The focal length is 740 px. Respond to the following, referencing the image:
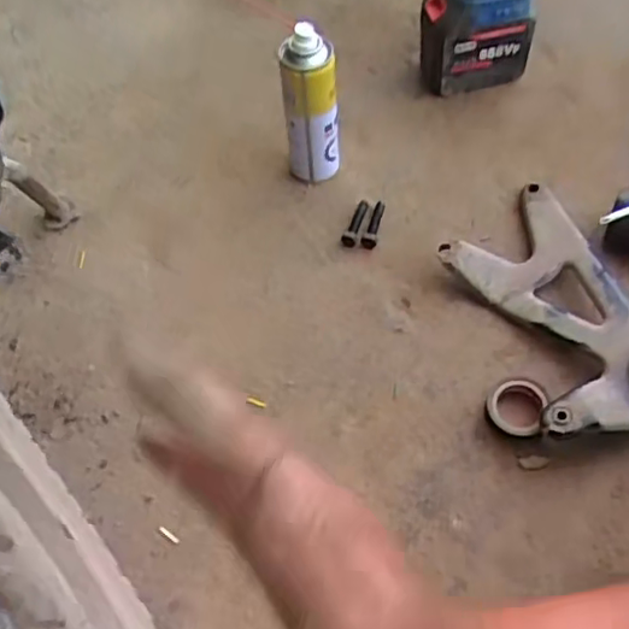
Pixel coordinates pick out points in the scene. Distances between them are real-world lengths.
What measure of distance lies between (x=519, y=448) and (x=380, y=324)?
0.173 meters

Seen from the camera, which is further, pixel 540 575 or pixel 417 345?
pixel 417 345

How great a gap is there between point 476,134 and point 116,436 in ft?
1.665

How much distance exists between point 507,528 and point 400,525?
86 millimetres

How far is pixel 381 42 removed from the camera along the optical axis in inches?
37.05

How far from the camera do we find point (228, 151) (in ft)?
2.777

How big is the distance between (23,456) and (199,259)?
12.43 inches

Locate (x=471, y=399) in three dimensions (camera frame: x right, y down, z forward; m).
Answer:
(0.139, 0.075, 0.645)

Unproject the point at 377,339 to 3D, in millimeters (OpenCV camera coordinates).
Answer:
(59, 23, 688)

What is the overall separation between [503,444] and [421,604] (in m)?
0.398

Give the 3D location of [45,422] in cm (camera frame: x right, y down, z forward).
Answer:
(-24.0, 9.6, 66.6)

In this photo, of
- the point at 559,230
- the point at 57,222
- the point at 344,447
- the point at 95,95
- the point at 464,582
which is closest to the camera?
the point at 464,582

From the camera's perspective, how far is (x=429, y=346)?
0.679 m

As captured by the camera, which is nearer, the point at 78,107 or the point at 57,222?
the point at 57,222

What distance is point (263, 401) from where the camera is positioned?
65.3 cm

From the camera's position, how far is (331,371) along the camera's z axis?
2.201 feet

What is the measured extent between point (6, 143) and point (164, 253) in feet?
0.901

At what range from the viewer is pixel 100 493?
2.038 feet

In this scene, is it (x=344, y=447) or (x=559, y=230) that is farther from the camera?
(x=559, y=230)

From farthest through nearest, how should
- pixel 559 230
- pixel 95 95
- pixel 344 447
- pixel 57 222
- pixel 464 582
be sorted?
pixel 95 95
pixel 57 222
pixel 559 230
pixel 344 447
pixel 464 582

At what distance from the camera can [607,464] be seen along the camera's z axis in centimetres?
59.8

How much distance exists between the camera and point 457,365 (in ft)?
2.183

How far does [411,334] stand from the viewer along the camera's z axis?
685 millimetres
